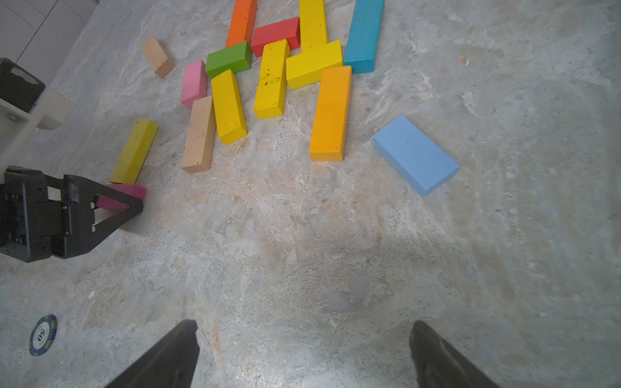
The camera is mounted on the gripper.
### Should the TCP slide left or right to align with the light blue block seen at <419, 159>? Tell me briefly.
My answer: right.

### I'm the arm. In my wrist camera, how far is the pink block seen at <195, 76> above or below where I'm pointing? No need to be exact. Tell me briefly.
Estimate: 10 cm up.

### how far till the fingertips are even with the pink block seen at <195, 76>
No need to be exact. Tell me briefly.
28 cm ahead.

### side-to-side offset of the pink block seen at <195, 76> from fingertips
No need to be exact. Tell me briefly.
Close to 15 cm left.

### Find the distance between the light blue block seen at <419, 159> and the camera. No need to be exact. Answer in a sentence.
The light blue block seen at <419, 159> sits about 17 cm away.

### Using the camera on the wrist, should the hand be nudged up or down to point right at the light blue block seen at <419, 159>? Answer in a sentence.
The answer is up.

